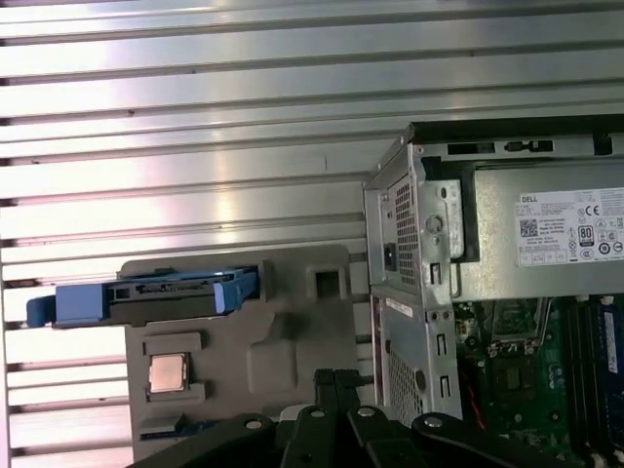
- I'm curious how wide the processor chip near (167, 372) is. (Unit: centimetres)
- About 3.4 centimetres across.
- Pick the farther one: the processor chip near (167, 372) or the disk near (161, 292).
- That would be the processor chip.
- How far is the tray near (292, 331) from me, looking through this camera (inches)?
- Around 14.5 inches.
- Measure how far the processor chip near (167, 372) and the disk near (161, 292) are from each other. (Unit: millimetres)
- approx 168 millimetres
